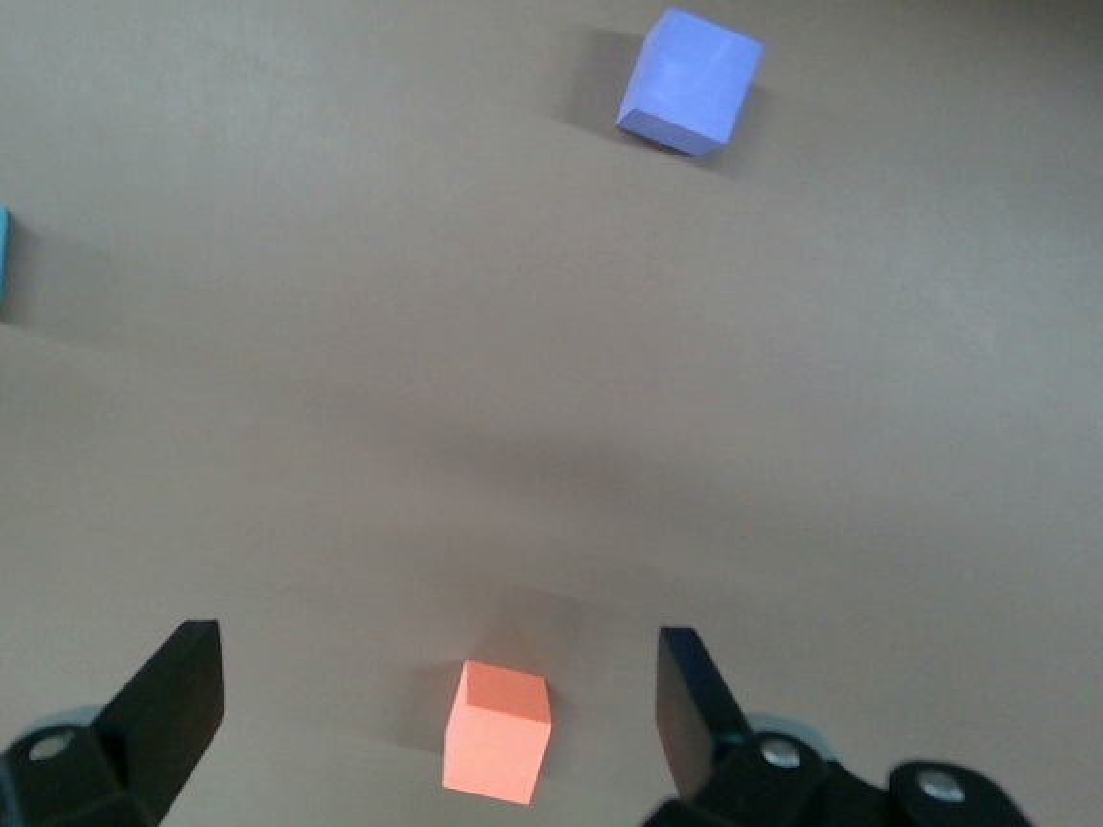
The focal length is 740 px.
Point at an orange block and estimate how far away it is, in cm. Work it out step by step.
Pixel: (500, 722)
Opposite edges: (448, 720), (545, 745)
Span in the image = √((545 − 448)² + (745 − 720)²) = 100 px
Real span ≈ 6.8 cm
Distance from the camera = focal length × real span ÷ span in the image = 740 × 6.8 ÷ 100 = 50.3 cm
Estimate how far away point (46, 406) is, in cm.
50.1
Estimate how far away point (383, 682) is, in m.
0.543
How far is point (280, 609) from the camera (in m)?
0.530
